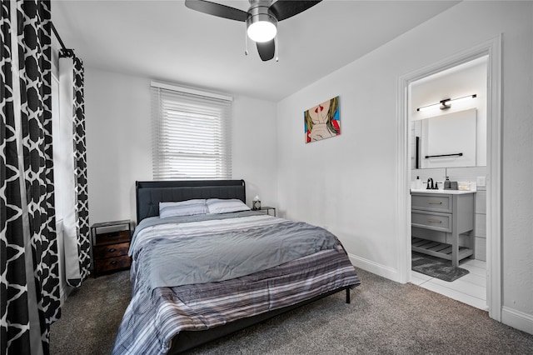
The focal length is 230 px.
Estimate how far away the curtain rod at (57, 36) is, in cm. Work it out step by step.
Opposite edges: (51, 24), (75, 57)
Physical size ≈ 42.1 cm
Size in pixels = √((75 − 51)² + (57 − 24)²) = 41 px
Depth = focal length × physical size / size in pixels = 230 × 42.1 / 41 = 236.2 cm
